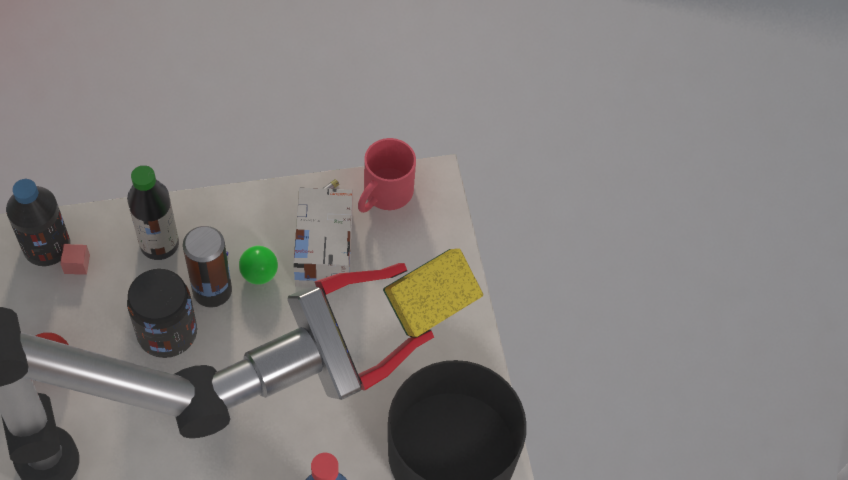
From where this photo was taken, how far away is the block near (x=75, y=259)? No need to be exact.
1.8 m.
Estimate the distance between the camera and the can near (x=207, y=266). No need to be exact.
1.7 m.
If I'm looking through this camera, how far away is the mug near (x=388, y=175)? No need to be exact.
1.9 m.
